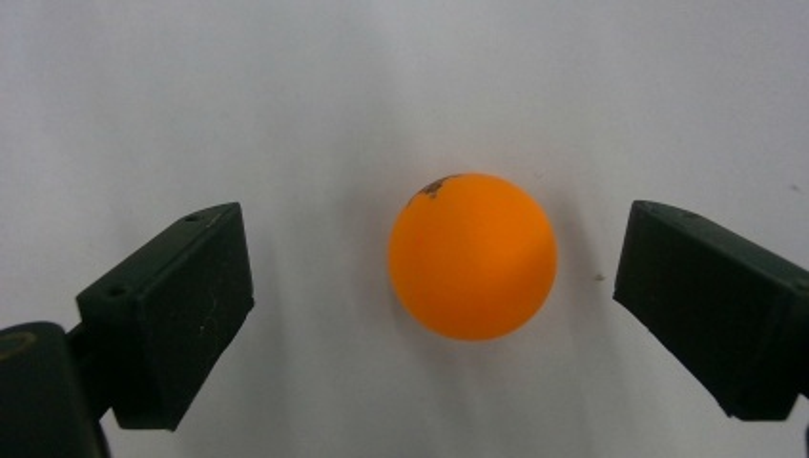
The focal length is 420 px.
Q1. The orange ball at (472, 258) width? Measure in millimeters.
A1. I'd estimate 38 millimeters.

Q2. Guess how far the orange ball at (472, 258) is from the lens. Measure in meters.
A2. I'd estimate 0.087 meters.

